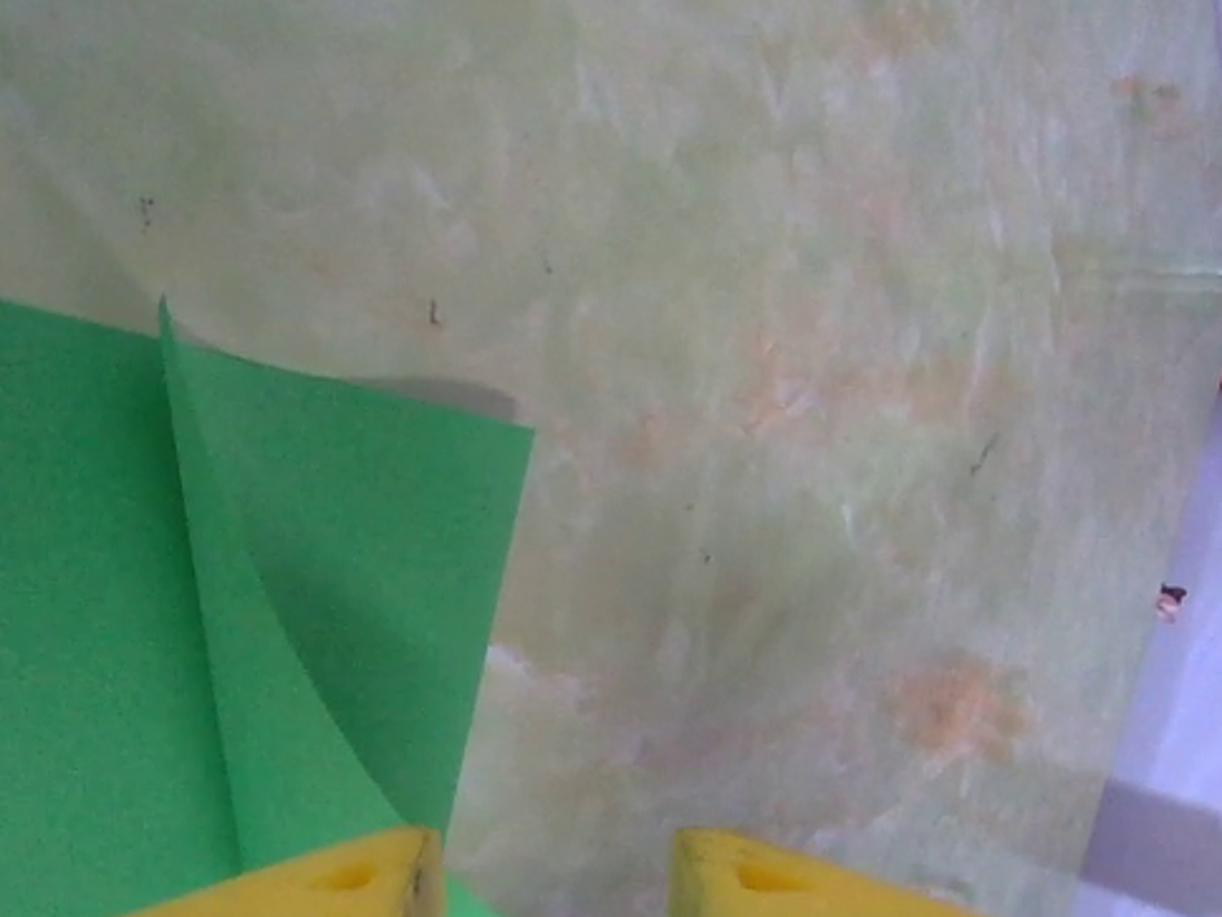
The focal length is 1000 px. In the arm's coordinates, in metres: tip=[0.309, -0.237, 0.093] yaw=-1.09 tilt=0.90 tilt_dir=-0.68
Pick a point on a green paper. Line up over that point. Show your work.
Green paper: at (64, 660)
Spot straight below the gripper: (159, 634)
Gap right in the image: about -0.014 m
Gap up in the image: about -0.001 m
Image right, in the arm's axes = (cos(yaw), sin(yaw)) = (cos(-1.09), sin(-1.09)) = (0.462, -0.887)
Image up, in the arm's axes = (-sin(yaw), cos(yaw)) = (0.887, 0.462)
Move = gap right * image right + gap up * image up = -0.014 * (0.462, -0.887) + (-0.001) * (0.887, 0.462) = (-0.007, 0.012) m
Target = tip + move = (0.309, -0.237) + (-0.007, 0.012) = (0.302, -0.225) m
Length of the move = sqrt((-0.007)^2 + 0.012^2) = 0.014 m
Lined up before the move (within 0.02 m)? 0.014 < 0.02, so yes
